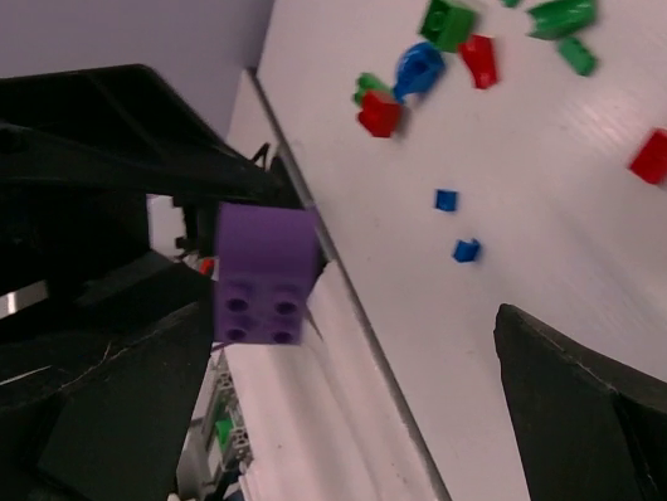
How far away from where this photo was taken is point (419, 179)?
42.1cm

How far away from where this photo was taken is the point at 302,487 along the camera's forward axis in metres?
0.715

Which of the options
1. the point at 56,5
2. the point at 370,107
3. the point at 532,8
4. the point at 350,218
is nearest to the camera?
the point at 532,8

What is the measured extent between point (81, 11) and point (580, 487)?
2.533ft

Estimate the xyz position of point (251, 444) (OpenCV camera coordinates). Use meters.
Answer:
(-0.151, 0.358, 0.920)

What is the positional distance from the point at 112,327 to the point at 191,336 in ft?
0.267

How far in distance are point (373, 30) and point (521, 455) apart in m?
0.437

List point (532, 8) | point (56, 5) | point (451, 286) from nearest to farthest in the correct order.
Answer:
1. point (532, 8)
2. point (451, 286)
3. point (56, 5)

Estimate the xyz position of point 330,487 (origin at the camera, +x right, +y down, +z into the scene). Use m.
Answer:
(-0.004, 0.304, 0.631)

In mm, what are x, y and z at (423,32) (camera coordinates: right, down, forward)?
(68, -166, 370)

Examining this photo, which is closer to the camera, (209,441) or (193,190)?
(193,190)

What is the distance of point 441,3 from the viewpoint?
357 millimetres

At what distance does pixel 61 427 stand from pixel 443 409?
0.374 m

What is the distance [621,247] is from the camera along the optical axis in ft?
0.861

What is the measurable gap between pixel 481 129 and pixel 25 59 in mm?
637

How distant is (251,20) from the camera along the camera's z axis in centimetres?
74.0

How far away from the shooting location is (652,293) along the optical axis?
24.8 cm

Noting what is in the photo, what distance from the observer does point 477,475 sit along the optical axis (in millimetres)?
379

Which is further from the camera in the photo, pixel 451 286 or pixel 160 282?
pixel 451 286

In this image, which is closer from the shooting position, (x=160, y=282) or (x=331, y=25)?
(x=160, y=282)

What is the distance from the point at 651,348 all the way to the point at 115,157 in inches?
10.53

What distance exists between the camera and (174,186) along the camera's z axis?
0.165 meters

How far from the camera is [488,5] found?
0.337 m
